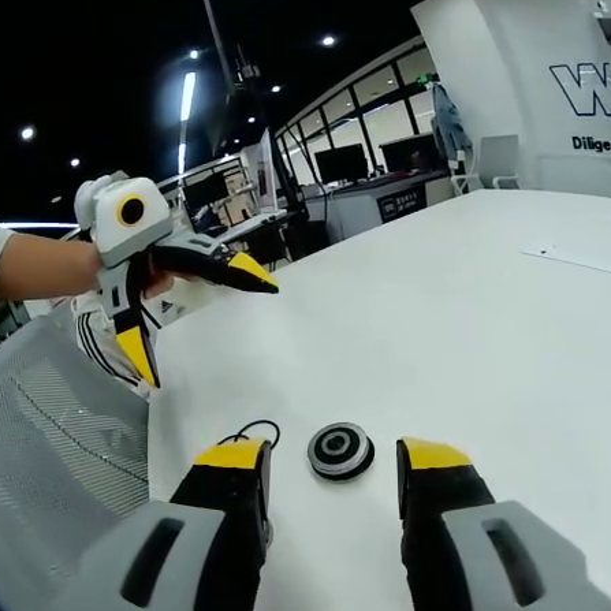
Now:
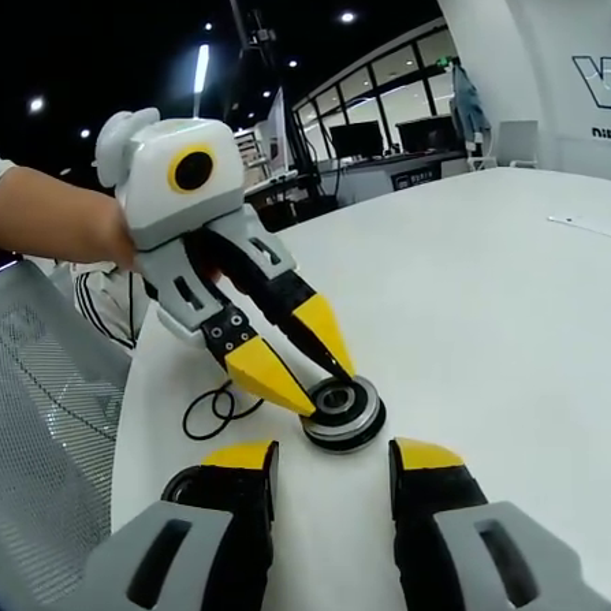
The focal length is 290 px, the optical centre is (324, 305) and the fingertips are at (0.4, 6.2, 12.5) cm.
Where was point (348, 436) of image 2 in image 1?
[347, 470]
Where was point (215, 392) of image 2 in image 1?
[234, 436]
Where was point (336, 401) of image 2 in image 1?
[336, 444]
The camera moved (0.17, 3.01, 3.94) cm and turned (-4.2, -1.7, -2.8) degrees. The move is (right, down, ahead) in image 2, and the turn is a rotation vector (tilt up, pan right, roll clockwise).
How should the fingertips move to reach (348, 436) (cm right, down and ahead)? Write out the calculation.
Same point in image 1: (347, 470)
Lens distortion: too large to triangulate
Depth ≈ 12.7 cm
Right of the camera ≈ 1.2 cm
Down from the camera ≈ 6.2 cm
Offset = (right, down, depth) − fingertips = (1.2, 6.2, 12.7) − (0.4, 6.2, 12.5) = (0.8, 0.0, 0.2) cm
Is that point where the fingertips would close? yes
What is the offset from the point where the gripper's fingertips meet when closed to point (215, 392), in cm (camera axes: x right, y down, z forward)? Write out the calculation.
Same point in image 1: (234, 436)
Lens distortion: too large to triangulate
Depth ≈ 19.8 cm
Right of the camera ≈ -8.1 cm
Down from the camera ≈ 6.5 cm
Offset = (right, down, depth) − fingertips = (-8.1, 6.5, 19.8) − (0.4, 6.2, 12.5) = (-8.5, 0.3, 7.3) cm
Is that point where the fingertips would close? no
